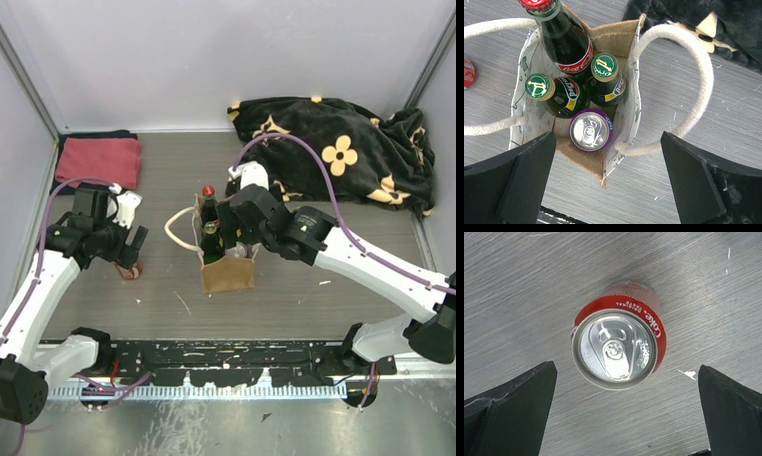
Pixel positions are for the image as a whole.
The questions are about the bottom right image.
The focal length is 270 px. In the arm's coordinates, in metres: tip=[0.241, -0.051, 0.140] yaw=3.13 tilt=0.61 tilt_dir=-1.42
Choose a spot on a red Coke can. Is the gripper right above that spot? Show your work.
Red Coke can: pixel (617, 343)
Going straight down, the gripper lands at: (629, 357)
Offset right in the image ~ -0.008 m
Offset up in the image ~ 0.009 m
Image right, in the arm's axes = (cos(yaw), sin(yaw)) = (cos(3.13), sin(3.13)) = (-1.000, 0.012)
Image up, in the arm's axes = (-sin(yaw), cos(yaw)) = (-0.012, -1.000)
Move = offset right * image right + offset up * image up = -0.008 * (-1.000, 0.012) + 0.009 * (-0.012, -1.000) = (0.008, -0.009) m
Goal = tip + move = (0.241, -0.051) + (0.008, -0.009) = (0.249, -0.060) m
Distance to move = sqrt(0.008**2 + (-0.009)**2) = 0.012 m
Lined up (within 0.02 m)? 0.012 < 0.02, so yes
